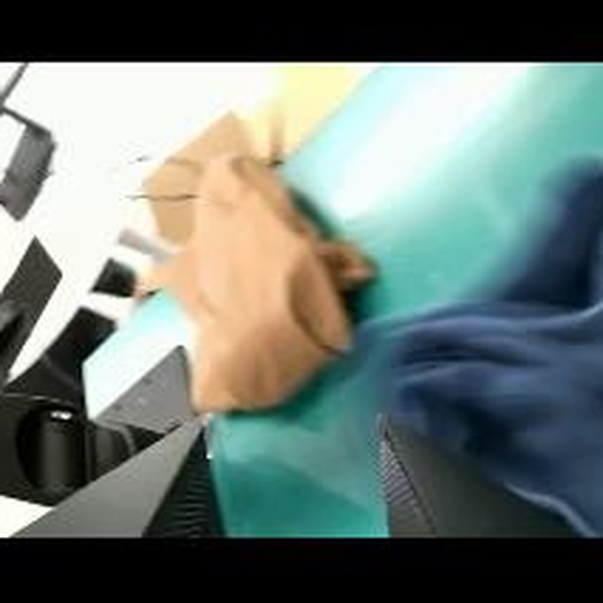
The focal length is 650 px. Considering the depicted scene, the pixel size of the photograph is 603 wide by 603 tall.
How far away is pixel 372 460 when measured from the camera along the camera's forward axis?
433 mm

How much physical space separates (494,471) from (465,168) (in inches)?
8.44

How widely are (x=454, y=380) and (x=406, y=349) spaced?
0.174 ft

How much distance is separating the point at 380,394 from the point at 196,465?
30.2 cm

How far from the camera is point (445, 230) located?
462mm

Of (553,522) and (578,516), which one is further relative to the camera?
(578,516)

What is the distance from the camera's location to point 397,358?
449mm

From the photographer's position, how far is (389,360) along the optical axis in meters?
0.45

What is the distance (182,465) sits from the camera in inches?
5.67

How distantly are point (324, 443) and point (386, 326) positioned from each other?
0.10 meters

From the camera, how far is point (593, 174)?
0.40 meters

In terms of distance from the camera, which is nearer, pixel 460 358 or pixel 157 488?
pixel 157 488

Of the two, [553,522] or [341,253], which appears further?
[341,253]

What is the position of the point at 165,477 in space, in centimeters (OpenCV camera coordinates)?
(-2.9, 3.7, 13.4)

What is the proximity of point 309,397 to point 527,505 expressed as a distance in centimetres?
37.8

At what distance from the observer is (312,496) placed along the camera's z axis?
45.7 cm

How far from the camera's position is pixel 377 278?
1.605ft

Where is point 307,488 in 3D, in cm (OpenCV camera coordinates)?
(0.4, 13.5, 46.4)

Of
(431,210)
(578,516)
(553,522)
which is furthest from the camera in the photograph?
(431,210)

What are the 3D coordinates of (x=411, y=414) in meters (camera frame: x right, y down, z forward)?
(0.069, 0.072, 0.411)

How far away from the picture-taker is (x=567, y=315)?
375 millimetres

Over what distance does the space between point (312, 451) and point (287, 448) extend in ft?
0.09

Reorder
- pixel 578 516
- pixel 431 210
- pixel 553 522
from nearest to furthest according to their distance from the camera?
pixel 553 522 → pixel 578 516 → pixel 431 210
